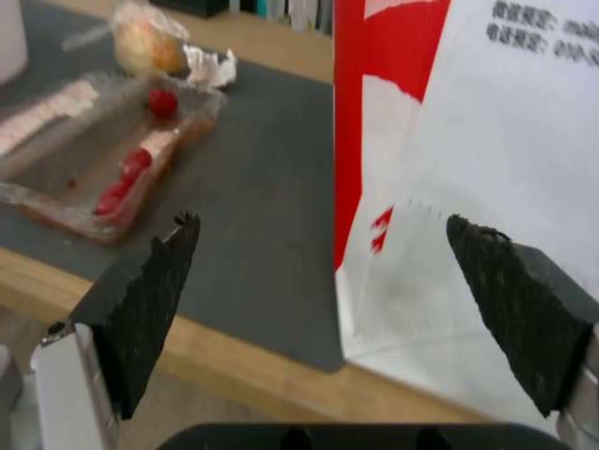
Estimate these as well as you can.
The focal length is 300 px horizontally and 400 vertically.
Question: Give me the range from the camera to the takeout bag at [487, 156]. Answer in a sentence.
Answer: In camera coordinates, the takeout bag at [487, 156] has a depth of 13.3 centimeters.

Question: Which is the more distant of the surface at [441, 151] and the surface at [269, 160]? Answer in a sentence.
Answer: Of the surface at [441, 151] and the surface at [269, 160], the one with the larger depth is the surface at [269, 160].

Question: The surface at [431, 366] is how far from the camera? Answer in a sentence.
Answer: Relative to the camera, the surface at [431, 366] sits at a depth of 18.3 centimeters.

